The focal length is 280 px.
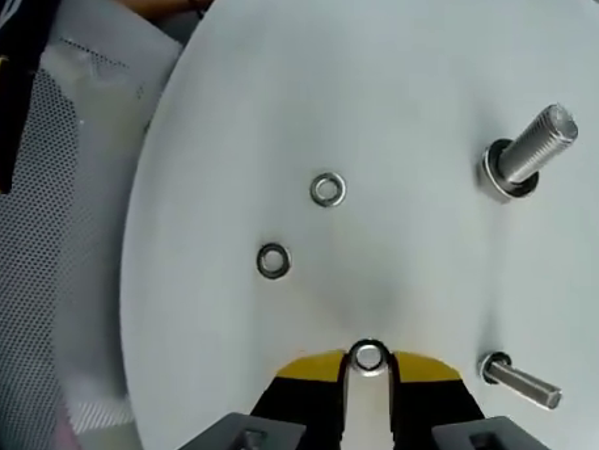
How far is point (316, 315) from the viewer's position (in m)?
0.14

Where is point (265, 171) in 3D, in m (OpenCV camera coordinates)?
(-0.020, -0.031, 0.159)

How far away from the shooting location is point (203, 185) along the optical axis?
0.548 feet

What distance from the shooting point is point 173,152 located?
0.18m

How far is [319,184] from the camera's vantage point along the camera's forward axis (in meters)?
0.15

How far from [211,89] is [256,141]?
0.227ft

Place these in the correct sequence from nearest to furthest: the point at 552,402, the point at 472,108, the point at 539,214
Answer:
1. the point at 552,402
2. the point at 539,214
3. the point at 472,108

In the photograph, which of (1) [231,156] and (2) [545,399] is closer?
(2) [545,399]

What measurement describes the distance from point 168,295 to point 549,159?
0.22 m

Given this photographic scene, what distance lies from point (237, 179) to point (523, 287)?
0.577 ft

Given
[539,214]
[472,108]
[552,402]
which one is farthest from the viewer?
[472,108]

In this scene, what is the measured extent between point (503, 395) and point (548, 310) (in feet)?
0.18

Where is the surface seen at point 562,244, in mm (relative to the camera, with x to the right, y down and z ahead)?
(154, 11, 110)

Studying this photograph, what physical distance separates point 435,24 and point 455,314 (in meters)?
0.22

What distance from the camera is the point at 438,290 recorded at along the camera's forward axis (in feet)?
0.41

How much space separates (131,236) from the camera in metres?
0.17

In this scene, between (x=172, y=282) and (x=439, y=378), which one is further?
(x=172, y=282)

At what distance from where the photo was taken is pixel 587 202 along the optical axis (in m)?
0.11

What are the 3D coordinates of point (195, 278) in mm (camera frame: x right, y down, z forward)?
(-62, 31, 154)

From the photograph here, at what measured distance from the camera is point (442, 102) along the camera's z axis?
0.480 feet

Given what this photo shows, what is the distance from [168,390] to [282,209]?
139mm

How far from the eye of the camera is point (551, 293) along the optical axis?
106mm

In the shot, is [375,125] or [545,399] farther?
[375,125]
